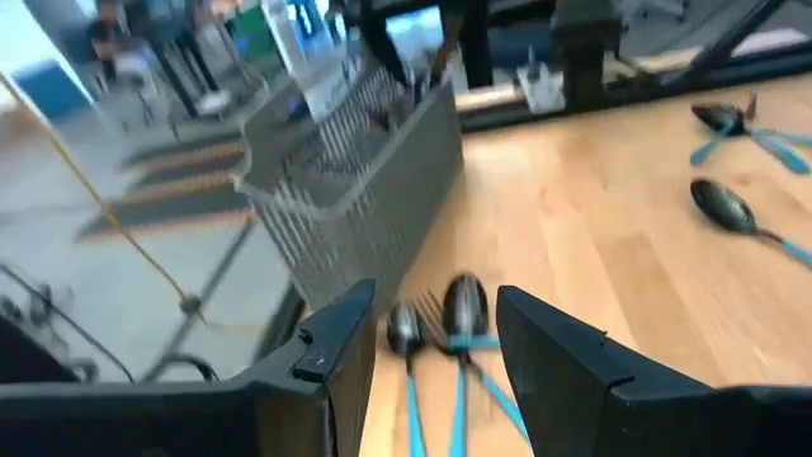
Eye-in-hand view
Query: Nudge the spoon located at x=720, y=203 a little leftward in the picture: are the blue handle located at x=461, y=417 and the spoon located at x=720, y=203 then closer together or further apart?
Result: Closer together
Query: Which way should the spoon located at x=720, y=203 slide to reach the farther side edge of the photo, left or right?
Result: Left
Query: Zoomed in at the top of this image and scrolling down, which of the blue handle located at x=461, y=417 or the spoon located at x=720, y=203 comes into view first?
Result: The spoon
